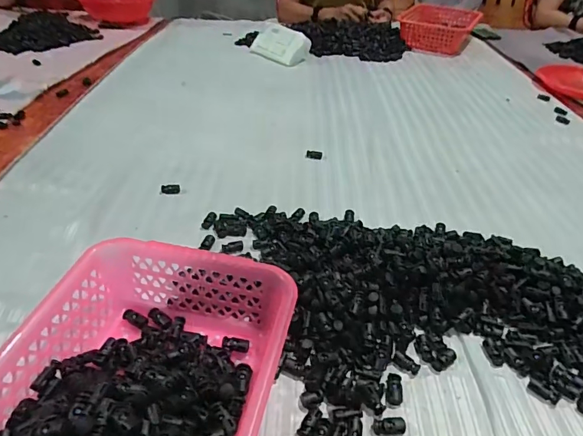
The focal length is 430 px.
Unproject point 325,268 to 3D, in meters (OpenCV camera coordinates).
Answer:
(0.039, 0.059, 0.491)

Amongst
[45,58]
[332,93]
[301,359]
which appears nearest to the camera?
[301,359]

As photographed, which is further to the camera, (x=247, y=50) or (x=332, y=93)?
(x=247, y=50)

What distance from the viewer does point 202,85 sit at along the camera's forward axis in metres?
1.009

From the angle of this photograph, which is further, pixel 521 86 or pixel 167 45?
pixel 167 45

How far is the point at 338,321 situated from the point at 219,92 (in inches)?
27.44

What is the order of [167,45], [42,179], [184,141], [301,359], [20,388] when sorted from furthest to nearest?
[167,45], [184,141], [42,179], [301,359], [20,388]

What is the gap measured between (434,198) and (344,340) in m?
0.316

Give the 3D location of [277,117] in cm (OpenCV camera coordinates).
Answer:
(-2.9, -20.2, 85.3)

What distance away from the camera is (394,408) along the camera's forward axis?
0.387 metres

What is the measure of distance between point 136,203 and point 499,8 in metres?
2.402

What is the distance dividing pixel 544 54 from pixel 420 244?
1020mm

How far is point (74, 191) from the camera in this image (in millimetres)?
637

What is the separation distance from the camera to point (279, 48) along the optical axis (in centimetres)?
113.6

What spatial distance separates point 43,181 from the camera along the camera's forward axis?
66.4cm

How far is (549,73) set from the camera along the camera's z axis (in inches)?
42.28

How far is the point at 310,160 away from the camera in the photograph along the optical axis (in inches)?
28.35

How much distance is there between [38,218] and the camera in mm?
580

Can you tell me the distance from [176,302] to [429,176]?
45.3cm

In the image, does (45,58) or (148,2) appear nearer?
(45,58)

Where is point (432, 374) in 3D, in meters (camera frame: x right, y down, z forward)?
(0.138, 0.153, 0.416)

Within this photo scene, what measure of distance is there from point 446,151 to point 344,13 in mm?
800

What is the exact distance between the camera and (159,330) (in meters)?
0.437
